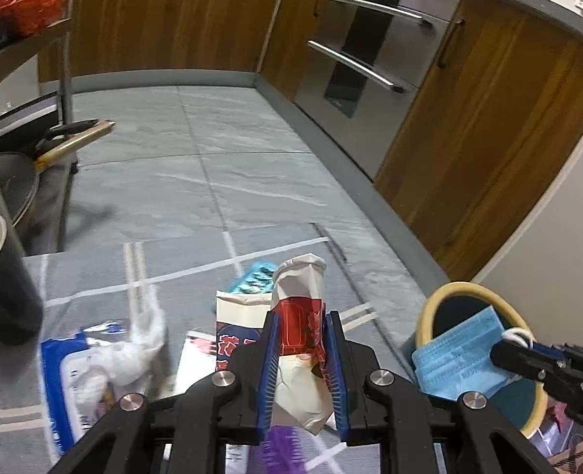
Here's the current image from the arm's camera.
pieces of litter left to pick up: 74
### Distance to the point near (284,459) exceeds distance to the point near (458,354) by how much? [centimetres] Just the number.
3

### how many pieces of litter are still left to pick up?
74 pieces

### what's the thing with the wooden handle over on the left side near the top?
a dark pan

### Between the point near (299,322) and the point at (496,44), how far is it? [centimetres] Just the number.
70

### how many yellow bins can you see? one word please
one

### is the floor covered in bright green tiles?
no, the tiles are grey

